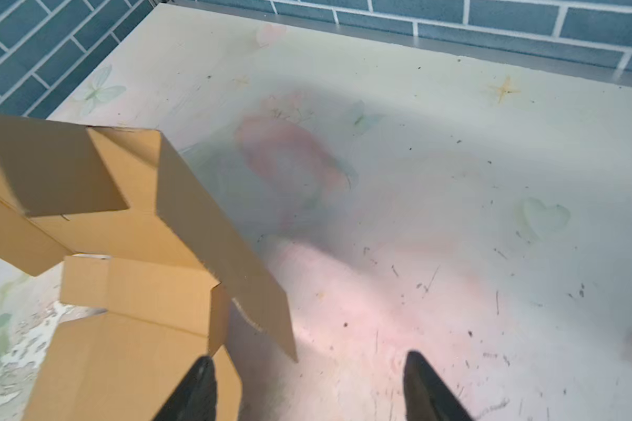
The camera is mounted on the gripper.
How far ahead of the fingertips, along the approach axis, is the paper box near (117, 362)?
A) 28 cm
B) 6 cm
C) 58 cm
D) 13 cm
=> D)
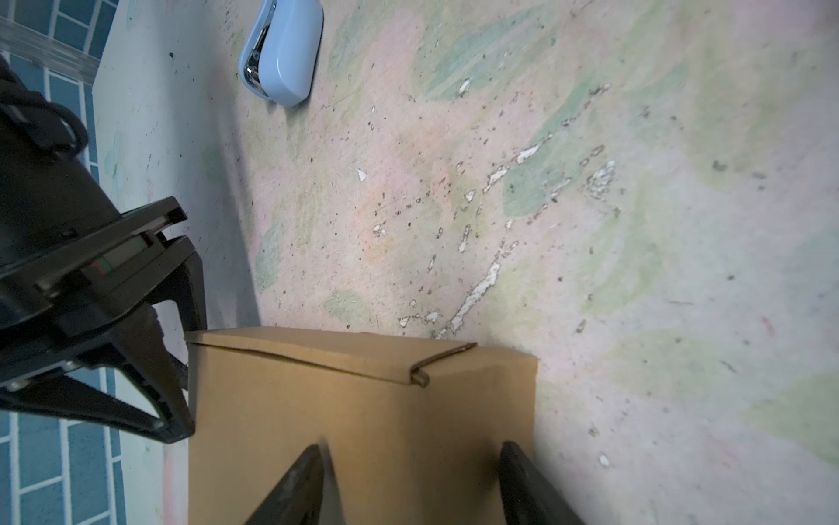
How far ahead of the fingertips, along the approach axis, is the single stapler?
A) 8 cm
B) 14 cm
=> B)
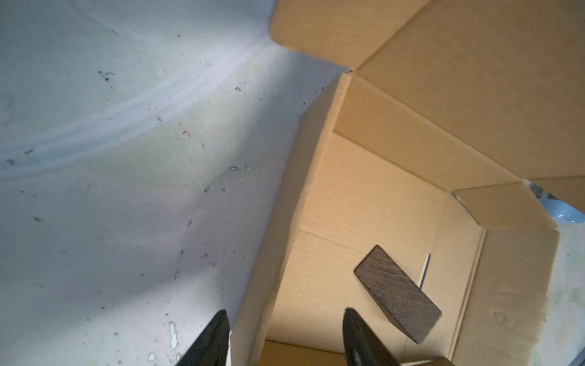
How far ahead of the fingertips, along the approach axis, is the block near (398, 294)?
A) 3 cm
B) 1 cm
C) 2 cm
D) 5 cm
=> D)
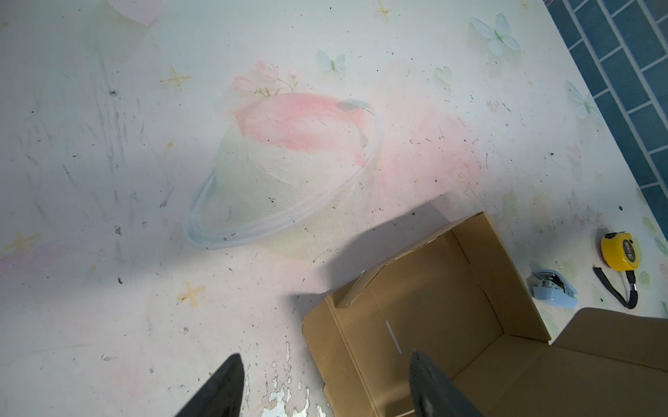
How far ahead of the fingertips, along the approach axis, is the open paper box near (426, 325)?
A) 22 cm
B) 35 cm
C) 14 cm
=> C)
